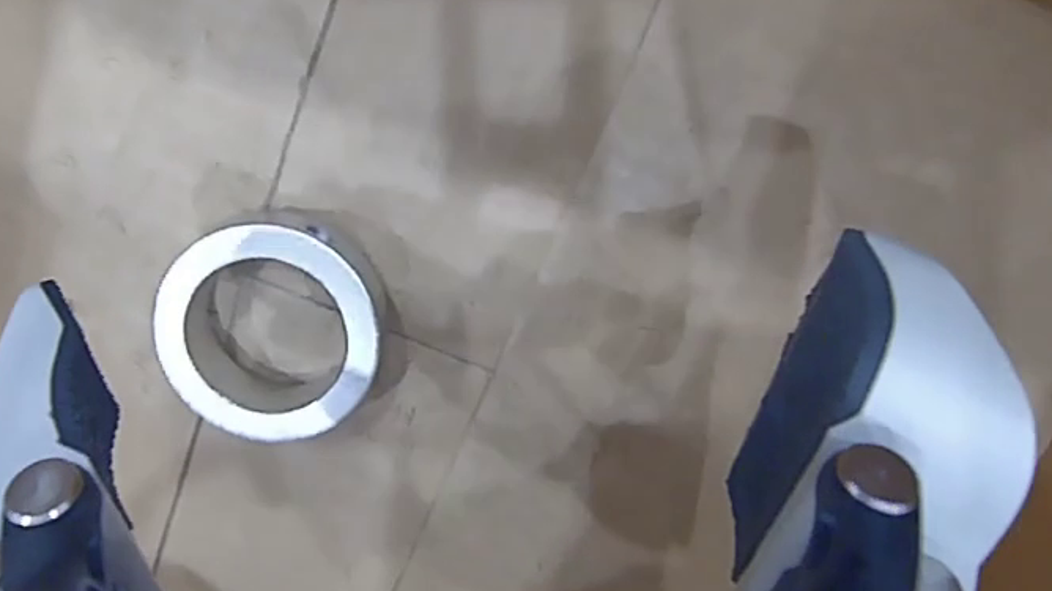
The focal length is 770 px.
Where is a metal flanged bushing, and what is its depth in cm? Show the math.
Position in the image: (230, 394)
Endpoints: (153, 328), (383, 328)
Span in the image = 383 - 153 = 230 px
True span ≈ 5.0 cm
Distance from the camera = focal length · true span / span in the image = 770 · 5.0 / 230 = 16.7 cm
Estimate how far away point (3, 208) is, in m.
0.179
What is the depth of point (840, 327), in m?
0.090
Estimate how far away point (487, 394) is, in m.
0.176
